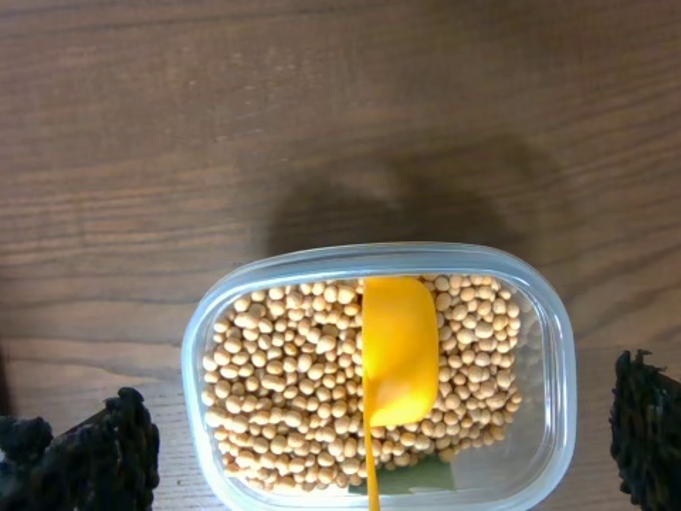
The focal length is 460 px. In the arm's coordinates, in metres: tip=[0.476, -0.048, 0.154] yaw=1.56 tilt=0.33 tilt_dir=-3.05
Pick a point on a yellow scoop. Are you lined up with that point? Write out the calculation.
Yellow scoop: at (400, 312)
Spot straight below the gripper: (375, 311)
Error right in the picture ≈ 0.011 m
Error up in the picture ≈ -0.001 m
Picture right, in the arm's axes = (cos(yaw), sin(yaw)) = (cos(1.56), sin(1.56)) = (0.011, 1.000)
Picture up, in the arm's axes = (-sin(yaw), cos(yaw)) = (-1.000, 0.011)
Move = error right × picture right + error up × picture up = 0.011 × (0.011, 1.000) + (-0.001) × (-1.000, 0.011) = (0.001, 0.011) m
Goal = tip + move = (0.476, -0.048) + (0.001, 0.011) = (0.477, -0.037) m
Length of the move = √(0.001² + 0.011²) = 0.011 m
Lined up (within 0.02 m)? 0.011 < 0.02, so yes
